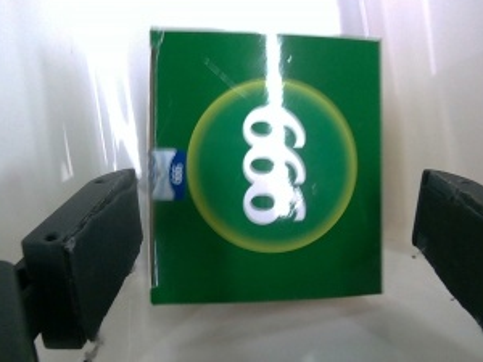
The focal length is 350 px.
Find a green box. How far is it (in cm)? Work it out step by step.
Pixel: (264, 169)
Endpoints: (266, 34), (266, 300)
Apparent span = 300 − 34 = 266 px
Real span ≈ 8.6 cm
Depth = focal length × real span ÷ apparent span = 350 × 8.6 ÷ 266 = 11.3 cm
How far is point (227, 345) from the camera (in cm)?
18.7
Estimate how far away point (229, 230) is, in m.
0.11
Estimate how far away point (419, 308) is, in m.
0.20
